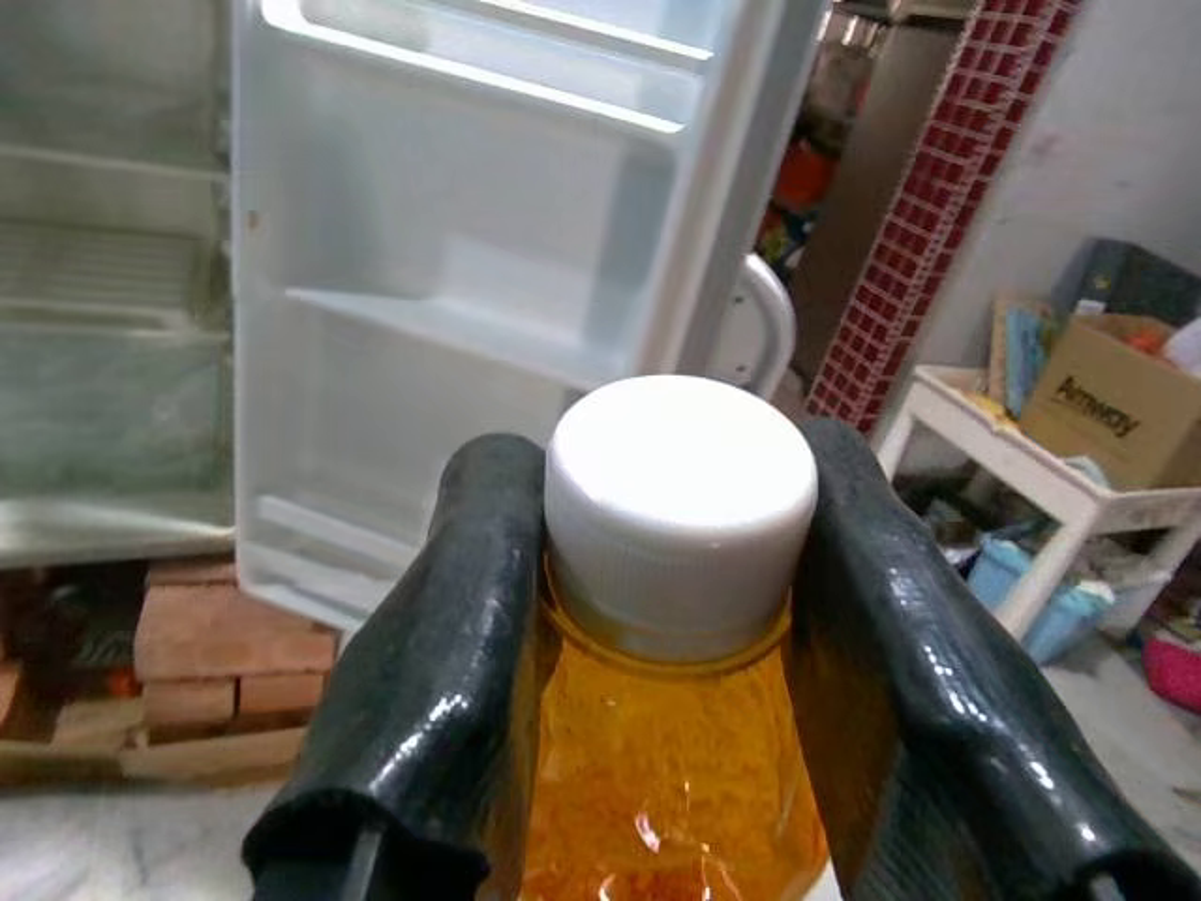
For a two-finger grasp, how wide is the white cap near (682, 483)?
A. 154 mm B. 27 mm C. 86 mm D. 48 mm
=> B
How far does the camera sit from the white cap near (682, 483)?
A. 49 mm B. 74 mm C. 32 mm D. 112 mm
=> B
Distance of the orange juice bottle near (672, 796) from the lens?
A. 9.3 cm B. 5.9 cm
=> A
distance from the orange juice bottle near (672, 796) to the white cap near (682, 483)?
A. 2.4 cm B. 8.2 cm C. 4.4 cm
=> C
